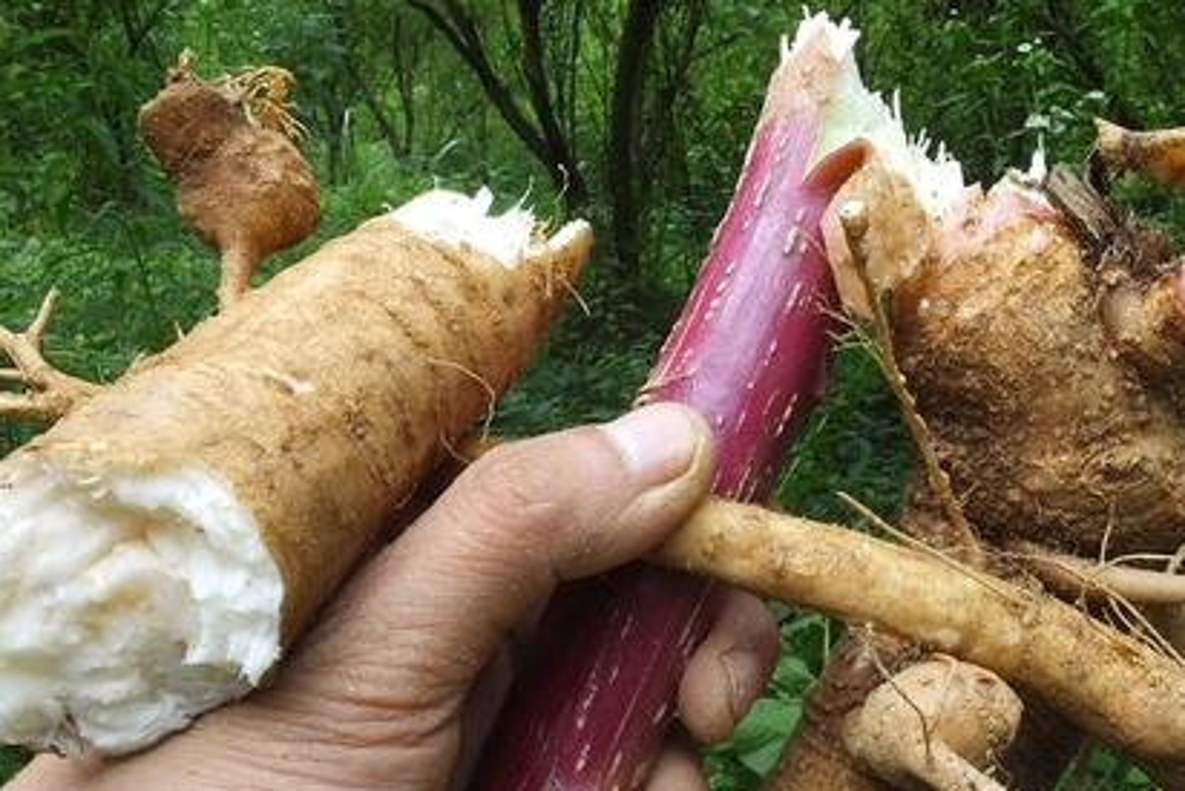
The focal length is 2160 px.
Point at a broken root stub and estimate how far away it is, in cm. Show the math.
Position in the image: (231, 176)
Edges: (174, 73), (274, 251)
Size in the image = sqrt((274 - 174)^2 + (251 - 73)^2) = 204 px
True size ≈ 3.2 cm
Distance = focal length * true size / size in the image = 2160 * 3.2 / 204 = 33.9 cm
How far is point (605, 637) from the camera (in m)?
0.317
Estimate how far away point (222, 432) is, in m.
0.282
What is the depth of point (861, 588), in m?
0.315
